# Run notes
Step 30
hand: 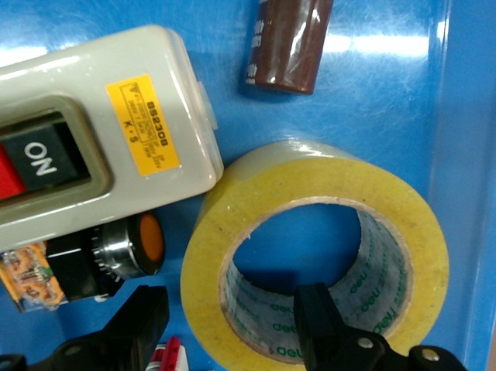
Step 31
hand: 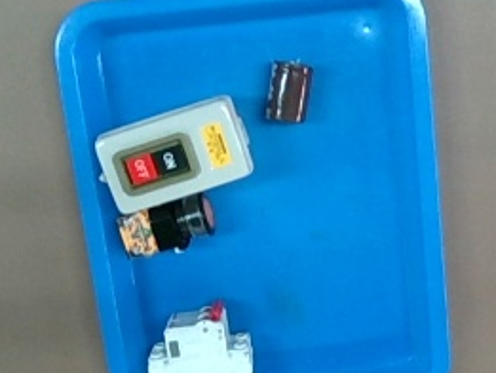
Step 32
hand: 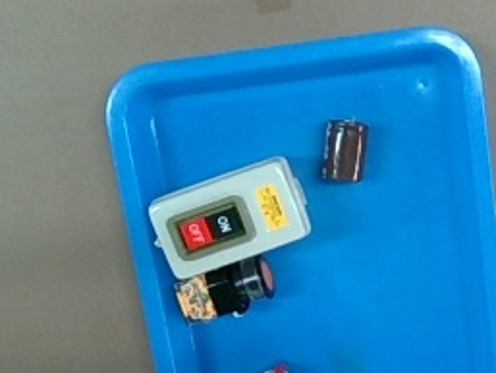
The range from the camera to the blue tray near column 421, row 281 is 560mm.
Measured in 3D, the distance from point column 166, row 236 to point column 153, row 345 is 92mm.
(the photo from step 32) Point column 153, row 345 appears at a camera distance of 564mm.
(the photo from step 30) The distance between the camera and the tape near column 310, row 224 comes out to 165mm.
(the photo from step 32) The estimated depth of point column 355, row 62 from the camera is 536mm.
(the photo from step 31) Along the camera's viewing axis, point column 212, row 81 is 559mm out.
